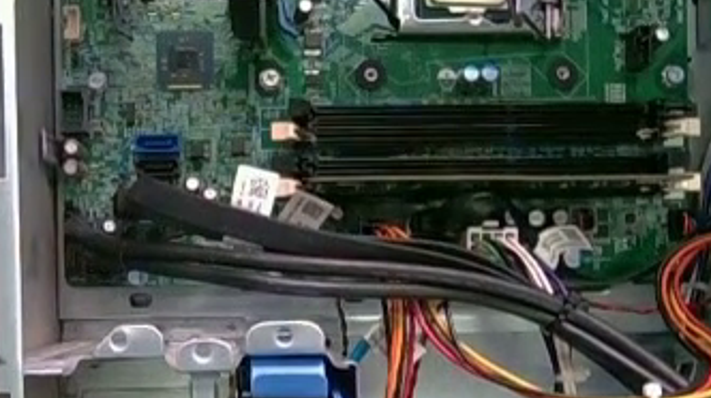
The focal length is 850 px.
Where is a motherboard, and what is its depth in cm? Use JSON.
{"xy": [362, 3], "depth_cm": 32.4}
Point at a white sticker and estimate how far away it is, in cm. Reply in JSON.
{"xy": [253, 189], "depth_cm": 25.6}
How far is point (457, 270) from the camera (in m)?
0.262
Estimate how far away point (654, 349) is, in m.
0.329
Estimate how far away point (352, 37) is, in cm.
32.4
